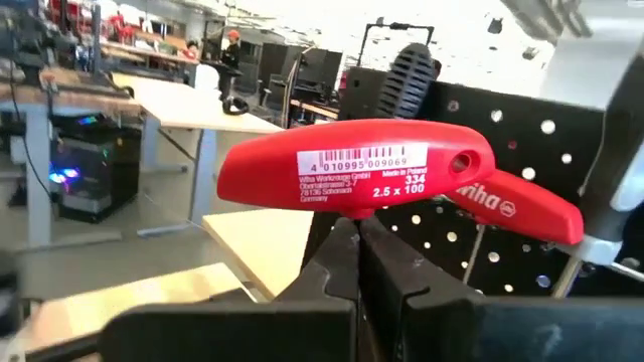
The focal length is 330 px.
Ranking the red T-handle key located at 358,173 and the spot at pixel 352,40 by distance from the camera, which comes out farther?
The spot at pixel 352,40.
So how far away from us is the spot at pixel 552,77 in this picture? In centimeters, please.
~458.1cm.
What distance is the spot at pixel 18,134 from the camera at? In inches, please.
~62.3in.
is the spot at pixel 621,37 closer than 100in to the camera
No.
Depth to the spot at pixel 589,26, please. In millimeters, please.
~4279mm.
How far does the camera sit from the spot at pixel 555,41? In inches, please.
~179.4in.
